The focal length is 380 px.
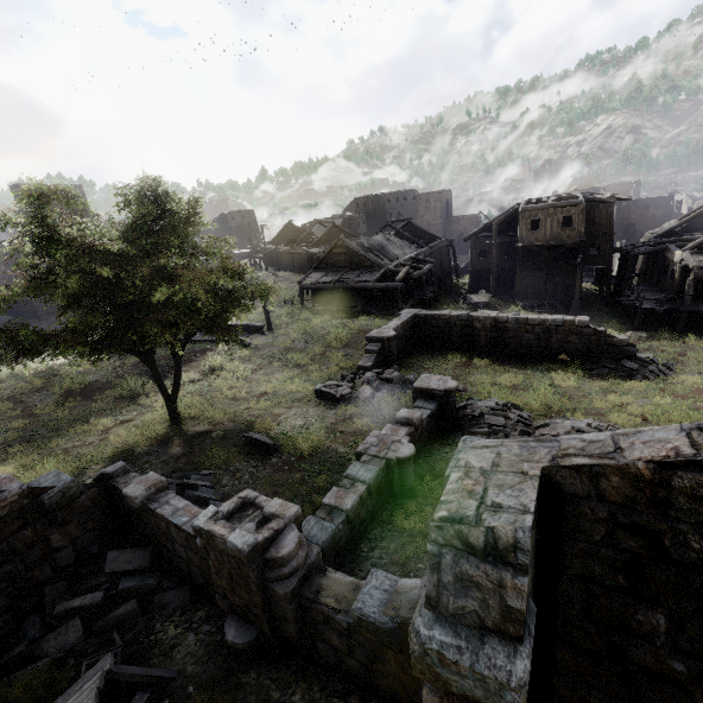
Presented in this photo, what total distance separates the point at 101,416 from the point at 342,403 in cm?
1116

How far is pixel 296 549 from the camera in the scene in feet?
21.5

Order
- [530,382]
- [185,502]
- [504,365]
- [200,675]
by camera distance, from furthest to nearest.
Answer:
[504,365], [530,382], [185,502], [200,675]

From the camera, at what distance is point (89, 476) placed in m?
12.8

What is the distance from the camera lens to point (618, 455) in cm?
316

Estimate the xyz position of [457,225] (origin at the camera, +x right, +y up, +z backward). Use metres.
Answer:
(17.78, 21.22, -63.56)

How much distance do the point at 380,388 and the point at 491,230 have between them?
3122 centimetres

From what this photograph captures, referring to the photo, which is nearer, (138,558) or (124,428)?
(138,558)

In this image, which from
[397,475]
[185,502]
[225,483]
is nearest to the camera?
[185,502]

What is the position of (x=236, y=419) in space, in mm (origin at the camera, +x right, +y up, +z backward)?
(-4965, -2948, -16455)

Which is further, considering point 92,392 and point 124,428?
point 92,392

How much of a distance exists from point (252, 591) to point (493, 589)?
5.03 meters

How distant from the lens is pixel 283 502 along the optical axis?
7284mm

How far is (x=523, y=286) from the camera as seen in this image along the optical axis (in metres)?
35.9

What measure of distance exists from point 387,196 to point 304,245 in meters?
30.5

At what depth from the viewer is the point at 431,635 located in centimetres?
292

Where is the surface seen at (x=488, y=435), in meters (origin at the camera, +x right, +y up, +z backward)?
(5.19, -3.17, -14.42)

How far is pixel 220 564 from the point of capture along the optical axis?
6692mm

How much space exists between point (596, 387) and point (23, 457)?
24678 millimetres

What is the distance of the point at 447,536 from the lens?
118 inches

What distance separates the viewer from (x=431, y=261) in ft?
121

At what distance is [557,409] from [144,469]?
1620 centimetres

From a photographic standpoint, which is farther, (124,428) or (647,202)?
(647,202)
